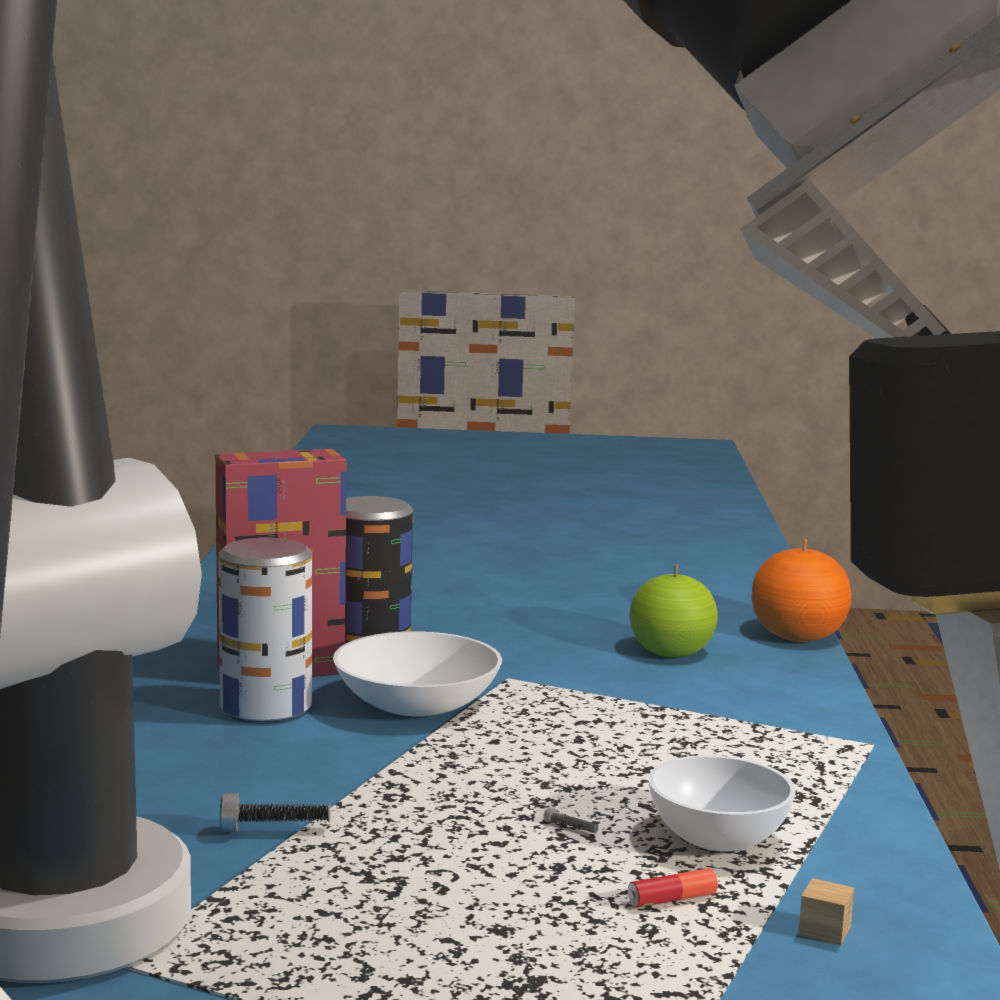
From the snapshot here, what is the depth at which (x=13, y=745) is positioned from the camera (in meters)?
0.792

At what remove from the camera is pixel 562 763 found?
1.084 m

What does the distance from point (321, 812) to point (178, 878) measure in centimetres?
14.4

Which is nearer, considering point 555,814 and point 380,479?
point 555,814

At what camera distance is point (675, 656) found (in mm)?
1301

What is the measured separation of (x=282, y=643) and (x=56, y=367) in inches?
15.60

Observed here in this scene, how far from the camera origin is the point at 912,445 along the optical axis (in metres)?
0.309

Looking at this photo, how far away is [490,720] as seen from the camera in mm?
1158

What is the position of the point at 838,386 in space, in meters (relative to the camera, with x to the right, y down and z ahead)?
(0.861, -0.289, 4.080)

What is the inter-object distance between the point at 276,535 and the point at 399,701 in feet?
0.549

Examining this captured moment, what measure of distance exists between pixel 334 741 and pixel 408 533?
21.5 cm

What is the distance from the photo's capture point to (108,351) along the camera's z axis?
164.35 inches

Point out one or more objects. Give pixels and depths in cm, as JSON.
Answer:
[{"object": "battery", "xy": [672, 887], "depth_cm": 89.0}, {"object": "can", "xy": [378, 566], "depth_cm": 125.9}]

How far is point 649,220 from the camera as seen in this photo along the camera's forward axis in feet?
13.169

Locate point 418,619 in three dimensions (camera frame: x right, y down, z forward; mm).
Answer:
(-71, 104, 1391)

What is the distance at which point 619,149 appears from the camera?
3.979m

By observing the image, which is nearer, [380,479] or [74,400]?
[74,400]

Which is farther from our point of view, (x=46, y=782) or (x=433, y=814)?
(x=433, y=814)
